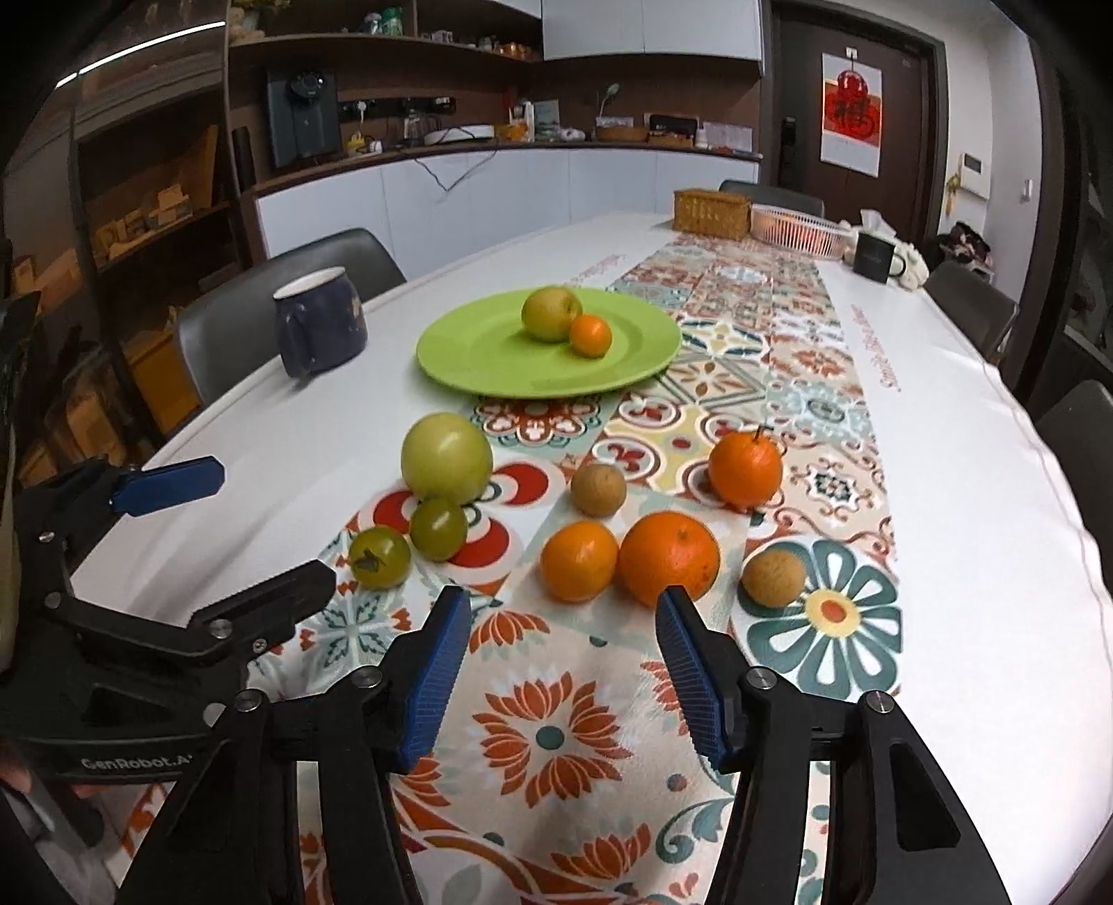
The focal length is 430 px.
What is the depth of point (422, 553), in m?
0.19
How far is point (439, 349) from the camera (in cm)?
33.3
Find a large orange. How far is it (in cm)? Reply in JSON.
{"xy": [743, 466], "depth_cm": 19.7}
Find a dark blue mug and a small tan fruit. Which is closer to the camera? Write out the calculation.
Dark blue mug: at (318, 312), depth ≈ 31.9 cm
Small tan fruit: at (597, 485), depth ≈ 20.0 cm
Depths: 20.0 < 31.9
Closer: small tan fruit
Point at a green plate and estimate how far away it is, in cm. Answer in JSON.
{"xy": [481, 350], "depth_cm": 34.8}
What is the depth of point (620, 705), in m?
0.14
